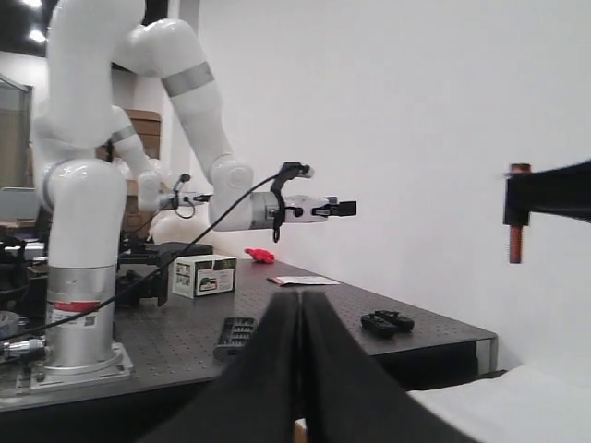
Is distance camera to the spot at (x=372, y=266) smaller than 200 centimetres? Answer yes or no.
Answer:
yes
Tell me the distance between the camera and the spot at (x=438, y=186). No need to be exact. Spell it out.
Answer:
one hundred nine centimetres
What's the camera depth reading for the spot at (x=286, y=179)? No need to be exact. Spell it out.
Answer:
eighty-six centimetres
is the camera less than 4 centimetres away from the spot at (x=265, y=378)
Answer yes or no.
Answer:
no
